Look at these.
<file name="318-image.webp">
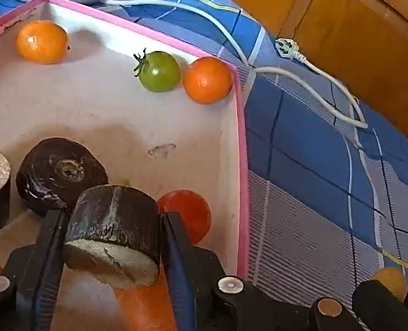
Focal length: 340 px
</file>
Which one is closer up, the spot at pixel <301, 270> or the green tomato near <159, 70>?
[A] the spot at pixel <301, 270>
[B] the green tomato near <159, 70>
[A] the spot at pixel <301, 270>

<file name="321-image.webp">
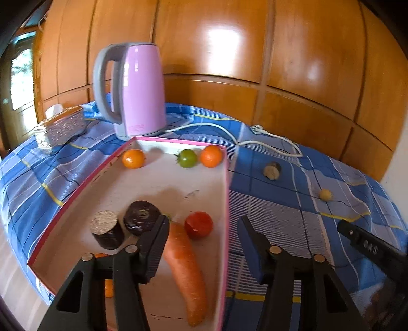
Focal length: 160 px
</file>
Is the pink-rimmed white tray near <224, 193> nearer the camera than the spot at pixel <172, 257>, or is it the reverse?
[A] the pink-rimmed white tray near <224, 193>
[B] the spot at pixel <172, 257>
[B] the spot at pixel <172, 257>

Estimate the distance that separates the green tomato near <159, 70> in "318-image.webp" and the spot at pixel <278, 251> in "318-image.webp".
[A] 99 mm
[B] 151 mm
[B] 151 mm

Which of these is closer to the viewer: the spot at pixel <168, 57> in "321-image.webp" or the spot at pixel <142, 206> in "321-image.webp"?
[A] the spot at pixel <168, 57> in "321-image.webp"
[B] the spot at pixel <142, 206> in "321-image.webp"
[B] the spot at pixel <142, 206> in "321-image.webp"

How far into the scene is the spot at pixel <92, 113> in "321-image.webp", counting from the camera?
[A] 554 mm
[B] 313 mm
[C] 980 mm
[A] 554 mm

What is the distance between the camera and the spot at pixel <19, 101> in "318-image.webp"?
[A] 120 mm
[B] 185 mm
[B] 185 mm

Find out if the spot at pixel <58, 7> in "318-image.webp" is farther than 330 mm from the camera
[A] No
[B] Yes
[A] No

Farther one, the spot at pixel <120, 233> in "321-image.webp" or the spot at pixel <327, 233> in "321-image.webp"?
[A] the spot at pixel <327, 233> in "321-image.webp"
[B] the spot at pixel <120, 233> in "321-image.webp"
[A] the spot at pixel <327, 233> in "321-image.webp"

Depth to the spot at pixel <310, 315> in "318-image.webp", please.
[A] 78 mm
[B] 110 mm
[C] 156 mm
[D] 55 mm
[A] 78 mm

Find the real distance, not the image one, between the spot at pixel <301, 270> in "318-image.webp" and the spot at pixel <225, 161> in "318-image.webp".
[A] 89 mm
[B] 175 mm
[A] 89 mm

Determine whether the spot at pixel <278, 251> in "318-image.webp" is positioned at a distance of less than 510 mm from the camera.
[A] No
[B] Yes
[B] Yes

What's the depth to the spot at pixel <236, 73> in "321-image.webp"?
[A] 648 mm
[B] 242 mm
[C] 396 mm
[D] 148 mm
[C] 396 mm

